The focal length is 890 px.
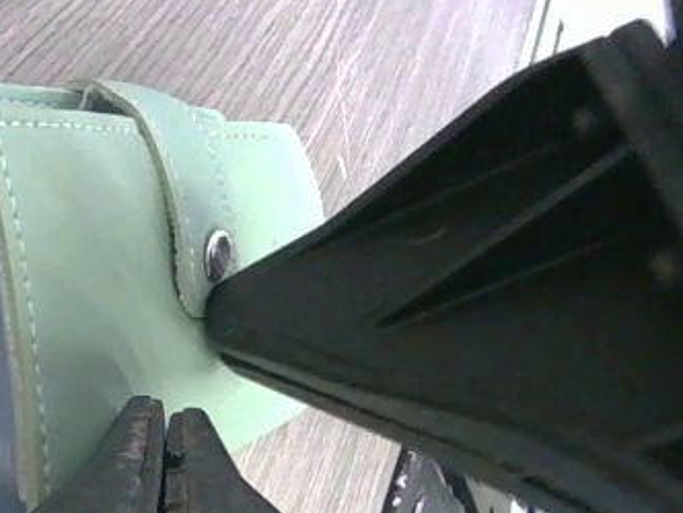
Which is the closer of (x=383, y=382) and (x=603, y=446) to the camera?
(x=603, y=446)

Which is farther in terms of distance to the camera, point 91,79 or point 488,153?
point 91,79

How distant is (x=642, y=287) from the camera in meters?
0.134

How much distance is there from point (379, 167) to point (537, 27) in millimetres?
309

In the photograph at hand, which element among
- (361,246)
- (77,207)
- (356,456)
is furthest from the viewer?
(356,456)

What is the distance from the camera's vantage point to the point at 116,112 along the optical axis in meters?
0.164

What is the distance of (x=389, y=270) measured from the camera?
0.503ft

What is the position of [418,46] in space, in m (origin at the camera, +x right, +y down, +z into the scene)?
(0.029, -0.085, 0.380)

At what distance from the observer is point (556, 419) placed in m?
0.125

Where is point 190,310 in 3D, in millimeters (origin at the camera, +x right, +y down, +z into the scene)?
(-28, 10, 163)

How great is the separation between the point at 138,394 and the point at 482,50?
36.7 cm

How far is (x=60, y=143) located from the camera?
13.7cm

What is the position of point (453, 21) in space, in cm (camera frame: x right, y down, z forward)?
(4.8, -10.7, 43.3)

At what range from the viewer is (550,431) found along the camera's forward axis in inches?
4.65

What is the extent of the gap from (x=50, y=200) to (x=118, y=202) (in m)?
0.017

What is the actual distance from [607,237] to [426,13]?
27.3 cm

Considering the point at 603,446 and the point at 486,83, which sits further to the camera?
the point at 486,83

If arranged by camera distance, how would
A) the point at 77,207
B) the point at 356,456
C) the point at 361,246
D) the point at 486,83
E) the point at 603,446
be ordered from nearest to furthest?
the point at 603,446, the point at 77,207, the point at 361,246, the point at 356,456, the point at 486,83

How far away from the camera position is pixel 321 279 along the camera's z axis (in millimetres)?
158

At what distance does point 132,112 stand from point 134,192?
1.8 cm

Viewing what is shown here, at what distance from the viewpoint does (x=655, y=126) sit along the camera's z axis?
13.0 centimetres

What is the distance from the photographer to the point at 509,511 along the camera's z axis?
39.9 centimetres

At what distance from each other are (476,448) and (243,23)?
0.497 feet
